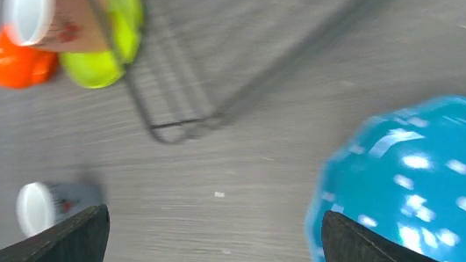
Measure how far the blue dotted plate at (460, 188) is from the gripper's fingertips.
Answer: Approx. 204 millimetres.
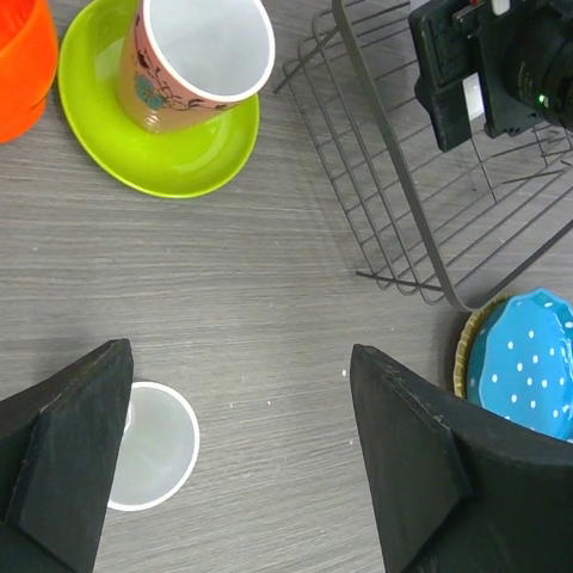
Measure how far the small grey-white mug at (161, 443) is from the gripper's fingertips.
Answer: Approx. 184 millimetres.
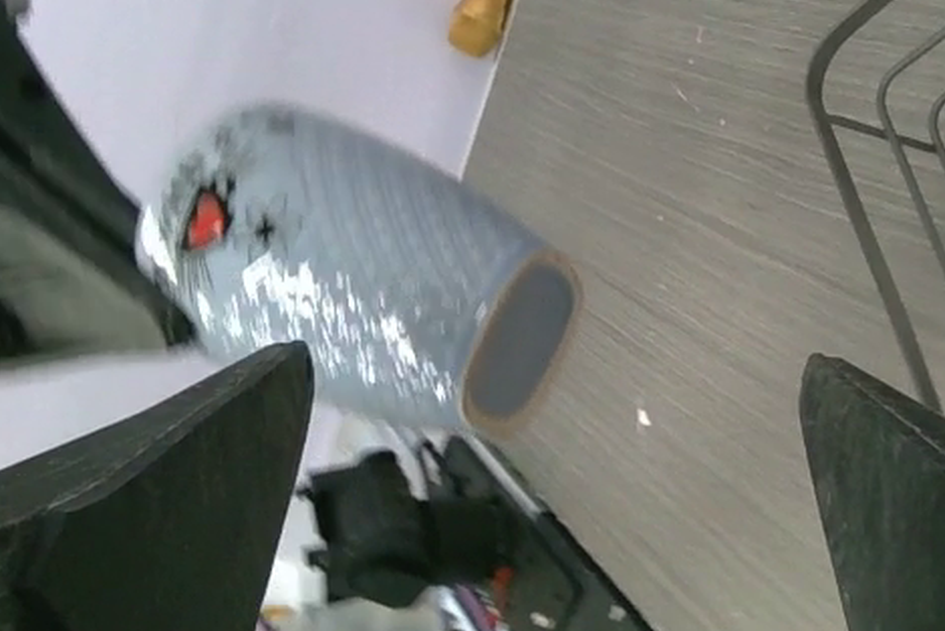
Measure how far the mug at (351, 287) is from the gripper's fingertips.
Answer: Approx. 53 millimetres.
